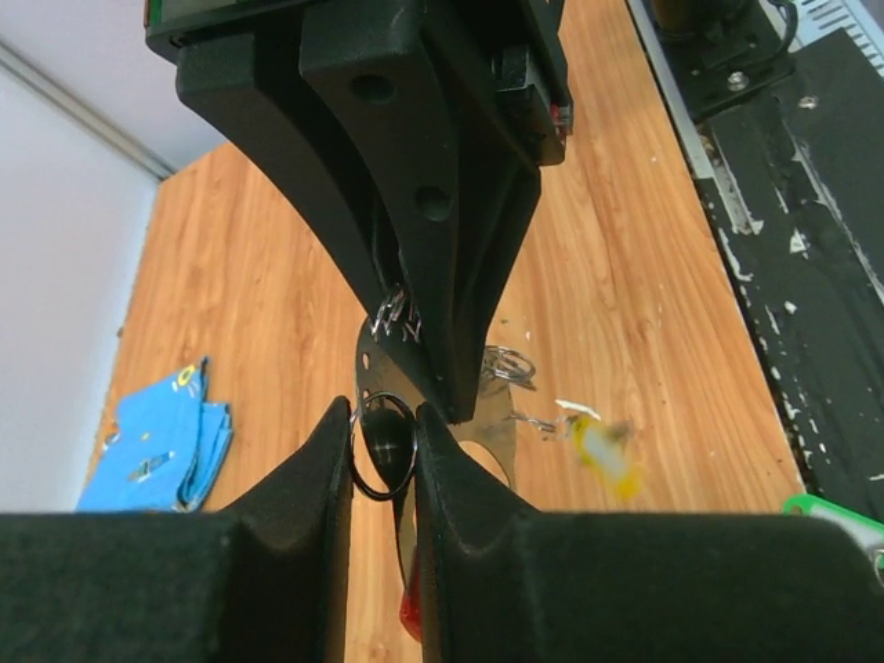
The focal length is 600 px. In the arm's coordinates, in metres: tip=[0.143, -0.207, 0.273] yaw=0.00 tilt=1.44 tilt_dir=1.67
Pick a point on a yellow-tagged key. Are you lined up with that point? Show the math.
Yellow-tagged key: pixel (597, 438)
Going straight down, the gripper lands at: (666, 569)
Gap right in the picture ≈ -0.026 m
Gap up in the picture ≈ 0.082 m
Picture right, in the arm's axes = (cos(yaw), sin(yaw)) = (cos(0.00), sin(0.00)) = (1.000, 0.000)
Picture up, in the arm's axes = (-sin(yaw), cos(yaw)) = (0.000, 1.000)
Move = gap right × picture right + gap up × picture up = -0.026 × (1.000, 0.000) + 0.082 × (0.000, 1.000) = (-0.026, 0.082) m
New position = tip + move = (0.143, -0.207) + (-0.026, 0.082) = (0.117, -0.125) m
Length of the move = √((-0.026)² + 0.082²) = 0.086 m
Lined up (within 0.02 m)? 0.086 ≥ 0.02, so no
